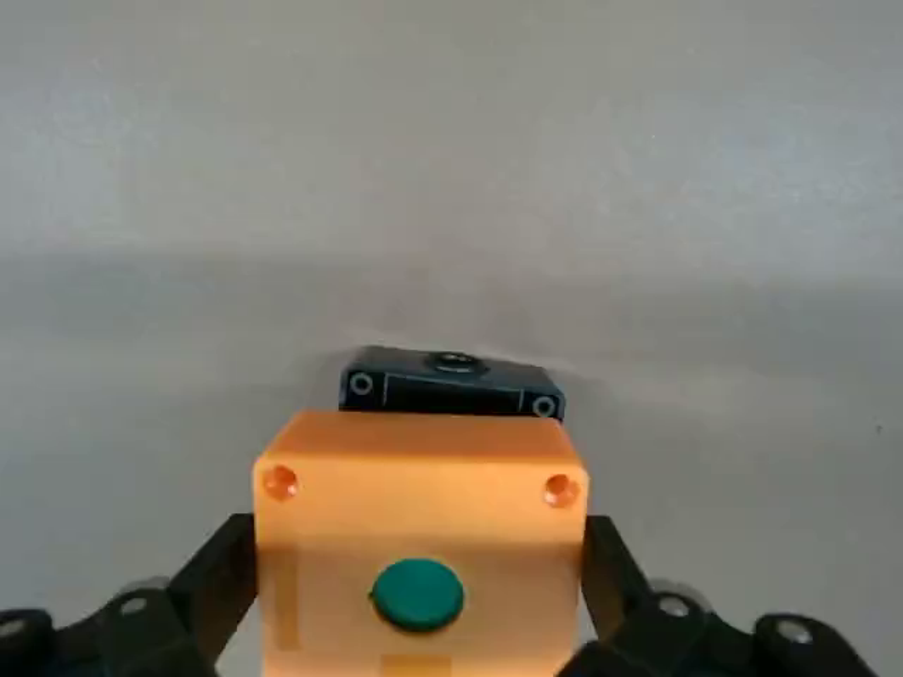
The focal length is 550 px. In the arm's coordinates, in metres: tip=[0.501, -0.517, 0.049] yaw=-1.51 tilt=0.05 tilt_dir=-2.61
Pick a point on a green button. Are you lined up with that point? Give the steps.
Green button: pixel (416, 595)
Spot straight below the gripper: (425, 523)
Offset right in the image ≈ -0.001 m
Offset up in the image ≈ -0.003 m
Image right, in the arm's axes = (cos(yaw), sin(yaw)) = (cos(-1.51), sin(-1.51)) = (0.061, -0.998)
Image up, in the arm's axes = (-sin(yaw), cos(yaw)) = (0.998, 0.061)
Move = offset right * image right + offset up * image up = -0.001 * (0.061, -0.998) + (-0.003) * (0.998, 0.061) = (-0.003, 0.001) m
Goal = tip + move = (0.501, -0.517) + (-0.003, 0.001) = (0.498, -0.516) m
Length of the move = sqrt((-0.003)^2 + 0.001^2) = 0.003 m
Lined up (within 0.02 m)? 0.003 < 0.02, so yes
